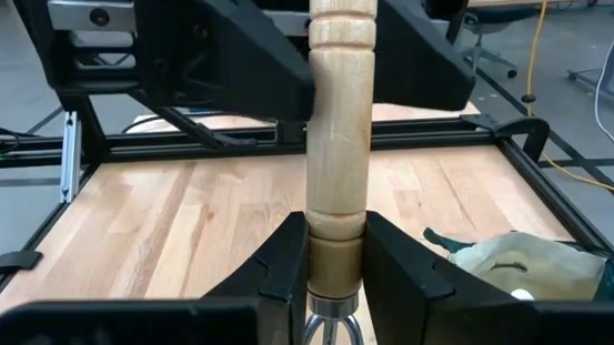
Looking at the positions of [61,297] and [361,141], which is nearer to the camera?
[361,141]

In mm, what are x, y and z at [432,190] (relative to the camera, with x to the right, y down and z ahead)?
(192, 27, 558)

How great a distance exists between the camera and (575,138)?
2.24 m

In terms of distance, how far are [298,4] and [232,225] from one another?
0.40 metres

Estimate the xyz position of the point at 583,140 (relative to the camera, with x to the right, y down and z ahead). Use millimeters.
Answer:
(1681, -197, 2214)

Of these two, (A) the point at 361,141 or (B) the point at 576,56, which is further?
(B) the point at 576,56

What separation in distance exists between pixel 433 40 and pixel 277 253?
0.274 ft

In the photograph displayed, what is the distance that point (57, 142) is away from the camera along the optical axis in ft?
2.24

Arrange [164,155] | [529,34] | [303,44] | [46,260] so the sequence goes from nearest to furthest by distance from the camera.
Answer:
[303,44]
[46,260]
[164,155]
[529,34]

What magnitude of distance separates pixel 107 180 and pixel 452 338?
66.7 cm

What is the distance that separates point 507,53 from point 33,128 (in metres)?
4.03

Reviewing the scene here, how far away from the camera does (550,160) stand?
6.765 ft

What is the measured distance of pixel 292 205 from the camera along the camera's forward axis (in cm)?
53.9

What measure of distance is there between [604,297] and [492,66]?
11.183 ft

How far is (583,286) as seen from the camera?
0.884 feet

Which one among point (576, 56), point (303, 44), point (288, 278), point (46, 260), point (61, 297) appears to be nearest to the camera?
point (288, 278)

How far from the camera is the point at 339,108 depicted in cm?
8.8

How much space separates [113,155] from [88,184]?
0.238ft

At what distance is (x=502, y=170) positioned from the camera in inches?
23.22

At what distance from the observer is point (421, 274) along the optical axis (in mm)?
66

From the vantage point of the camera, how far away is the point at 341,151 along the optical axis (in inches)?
3.59

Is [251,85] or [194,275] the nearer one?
[251,85]

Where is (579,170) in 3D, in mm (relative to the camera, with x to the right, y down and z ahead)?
(1475, -13, 1977)
